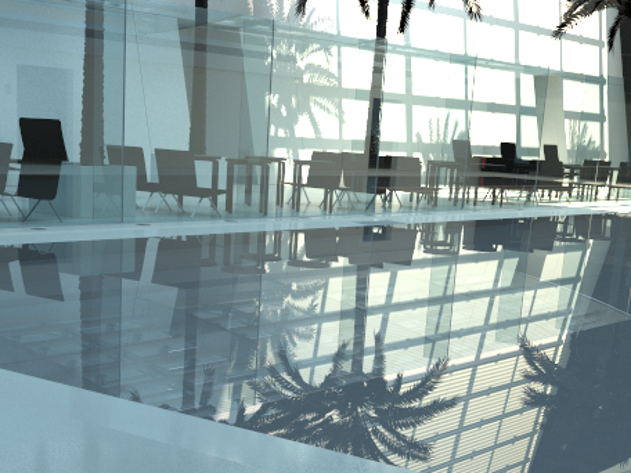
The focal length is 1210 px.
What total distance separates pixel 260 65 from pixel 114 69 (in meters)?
2.79

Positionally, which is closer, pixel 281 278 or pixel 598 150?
pixel 281 278

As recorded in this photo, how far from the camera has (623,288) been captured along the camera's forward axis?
12024mm

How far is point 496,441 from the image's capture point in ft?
18.2

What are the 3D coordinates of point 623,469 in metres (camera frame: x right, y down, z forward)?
(1.34, 1.00, 5.18)

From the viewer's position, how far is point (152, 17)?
15.5 meters

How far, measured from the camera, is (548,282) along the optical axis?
1211 centimetres

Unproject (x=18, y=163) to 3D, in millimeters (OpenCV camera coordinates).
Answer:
(-3334, -790, 13937)

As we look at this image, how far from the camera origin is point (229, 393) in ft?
20.4

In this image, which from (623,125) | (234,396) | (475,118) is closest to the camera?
(234,396)

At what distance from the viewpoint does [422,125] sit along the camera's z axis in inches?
820

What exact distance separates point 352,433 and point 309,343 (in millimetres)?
2337

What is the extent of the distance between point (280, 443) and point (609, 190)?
23198 mm

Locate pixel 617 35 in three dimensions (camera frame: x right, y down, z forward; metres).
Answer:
(10.32, -6.66, 43.84)

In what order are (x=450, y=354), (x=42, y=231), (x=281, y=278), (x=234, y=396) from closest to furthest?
(x=234, y=396), (x=450, y=354), (x=281, y=278), (x=42, y=231)

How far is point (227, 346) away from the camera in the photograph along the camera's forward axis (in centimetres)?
756

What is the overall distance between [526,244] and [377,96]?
4.30 meters

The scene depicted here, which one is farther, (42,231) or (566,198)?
(566,198)

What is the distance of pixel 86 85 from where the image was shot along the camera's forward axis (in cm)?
1469

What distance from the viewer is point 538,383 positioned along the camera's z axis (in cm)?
698

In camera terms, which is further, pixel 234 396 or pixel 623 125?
pixel 623 125

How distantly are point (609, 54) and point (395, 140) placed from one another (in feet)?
81.8

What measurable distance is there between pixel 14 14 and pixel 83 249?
9.52 ft
